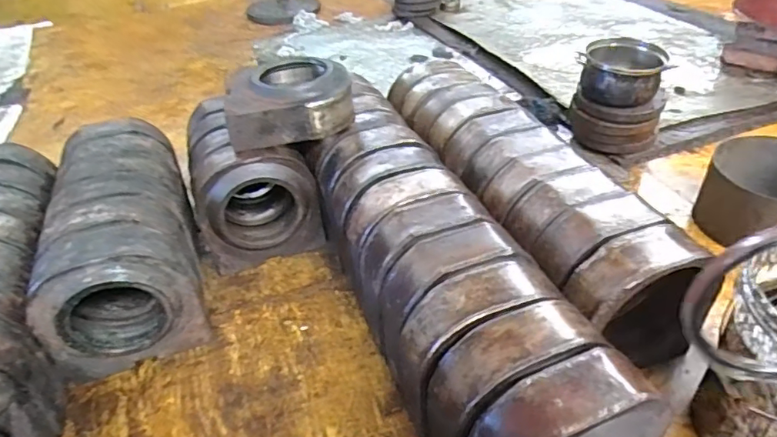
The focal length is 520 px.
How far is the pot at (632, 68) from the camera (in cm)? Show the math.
Edge pixels: (583, 67), (675, 67)
Actual size ≈ 27.9 cm
Apparent size = 675 - 583 = 92 px
Depth = focal length × actual size / apparent size = 520 × 27.9 / 92 = 157.7 cm
